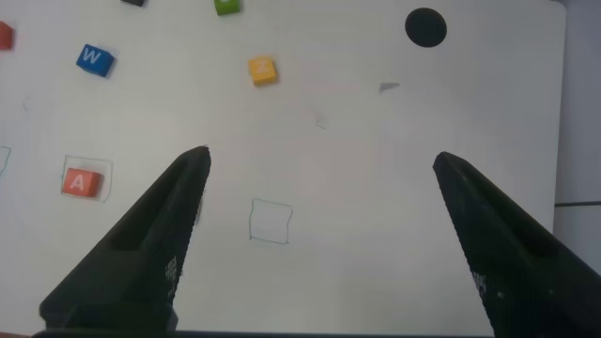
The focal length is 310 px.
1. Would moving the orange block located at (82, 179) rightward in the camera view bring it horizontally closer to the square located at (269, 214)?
Yes
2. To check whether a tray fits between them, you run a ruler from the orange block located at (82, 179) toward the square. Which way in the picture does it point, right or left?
Right
